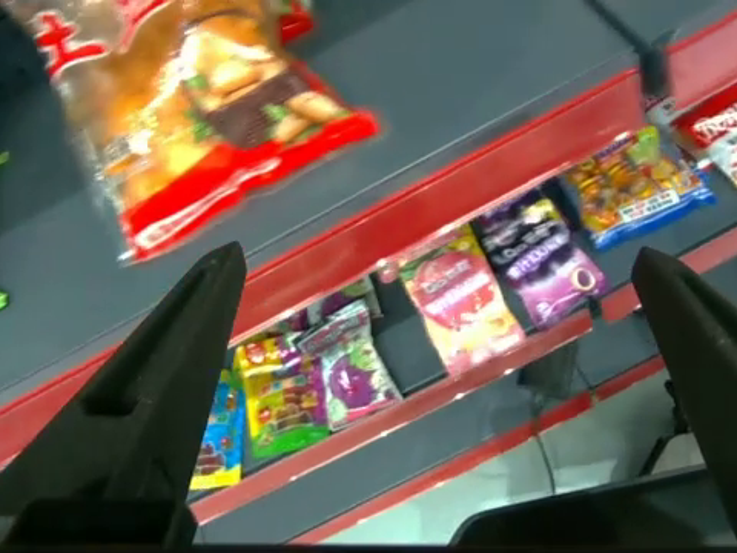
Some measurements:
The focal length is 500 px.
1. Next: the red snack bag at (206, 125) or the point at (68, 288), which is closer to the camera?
The red snack bag at (206, 125).
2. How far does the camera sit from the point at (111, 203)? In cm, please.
34.0 centimeters.
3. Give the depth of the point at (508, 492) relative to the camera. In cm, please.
100.0 centimeters.
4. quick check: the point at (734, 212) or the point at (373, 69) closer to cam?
The point at (373, 69).
